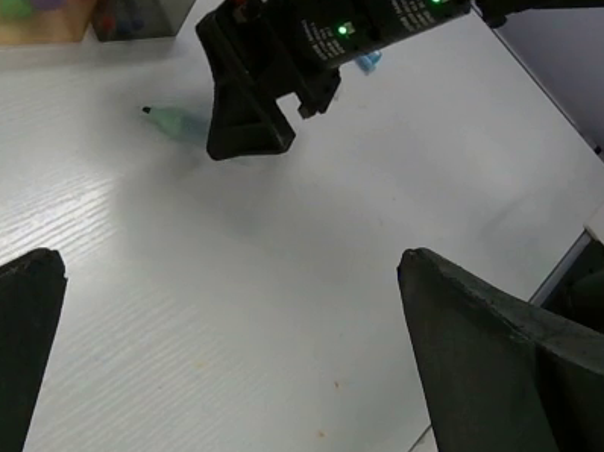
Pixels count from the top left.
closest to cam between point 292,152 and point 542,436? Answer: point 542,436
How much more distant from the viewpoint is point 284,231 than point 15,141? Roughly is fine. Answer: roughly 8 cm
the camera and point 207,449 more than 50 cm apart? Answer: no
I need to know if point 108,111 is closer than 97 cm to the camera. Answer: yes
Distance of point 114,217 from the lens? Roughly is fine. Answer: roughly 40 cm
